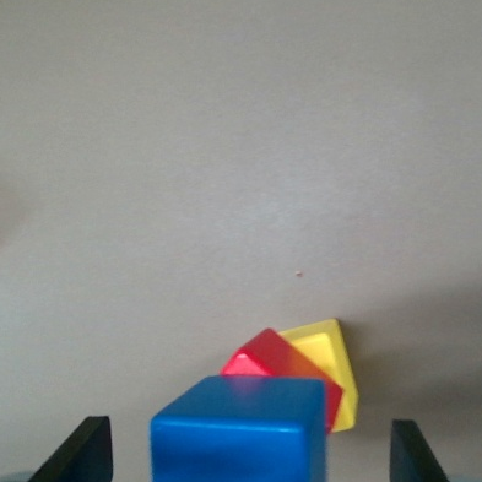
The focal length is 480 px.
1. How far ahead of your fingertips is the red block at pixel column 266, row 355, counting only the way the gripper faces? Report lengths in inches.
1.8in ahead.
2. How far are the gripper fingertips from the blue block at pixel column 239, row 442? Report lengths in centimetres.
Close to 2.4cm.
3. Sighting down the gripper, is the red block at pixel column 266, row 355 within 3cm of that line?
yes
